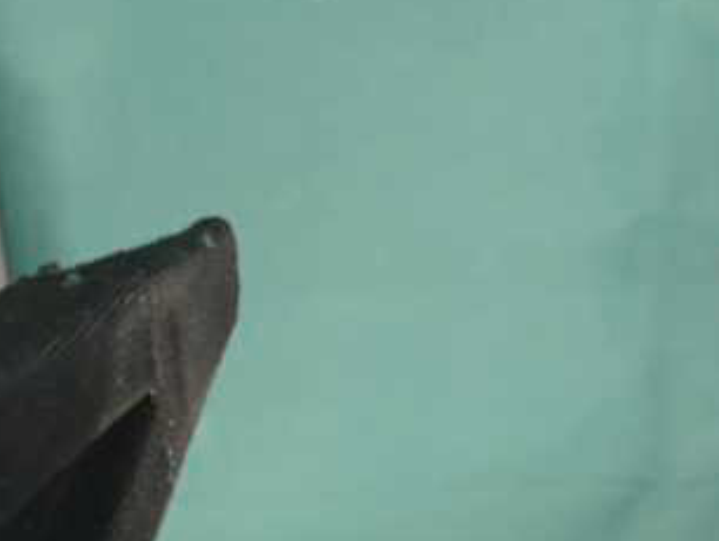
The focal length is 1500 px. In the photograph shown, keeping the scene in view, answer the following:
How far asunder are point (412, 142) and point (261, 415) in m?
0.100

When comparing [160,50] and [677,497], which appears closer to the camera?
[160,50]

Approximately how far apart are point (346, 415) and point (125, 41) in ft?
0.435

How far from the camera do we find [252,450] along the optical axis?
468 millimetres

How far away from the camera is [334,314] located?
1.464 feet

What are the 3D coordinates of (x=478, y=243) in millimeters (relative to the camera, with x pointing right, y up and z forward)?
(35, 8, 435)

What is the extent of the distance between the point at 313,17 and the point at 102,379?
0.285 meters

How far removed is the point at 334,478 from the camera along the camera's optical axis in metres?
0.472

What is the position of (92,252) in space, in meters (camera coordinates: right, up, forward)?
(-0.077, 0.005, 0.439)

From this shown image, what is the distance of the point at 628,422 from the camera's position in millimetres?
462

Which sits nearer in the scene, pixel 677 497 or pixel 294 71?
pixel 294 71

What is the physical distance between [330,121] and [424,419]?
0.333 ft

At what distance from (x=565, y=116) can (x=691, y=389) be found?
0.325ft

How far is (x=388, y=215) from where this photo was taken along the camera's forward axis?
1.417ft

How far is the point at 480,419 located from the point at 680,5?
14.2 cm

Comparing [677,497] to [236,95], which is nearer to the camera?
[236,95]

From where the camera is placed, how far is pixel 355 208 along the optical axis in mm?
431

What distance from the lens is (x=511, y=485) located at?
0.473m

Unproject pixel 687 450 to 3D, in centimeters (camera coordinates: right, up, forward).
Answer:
(10.3, -5.6, 46.6)

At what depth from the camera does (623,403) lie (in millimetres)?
459

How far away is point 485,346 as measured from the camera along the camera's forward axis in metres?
0.451
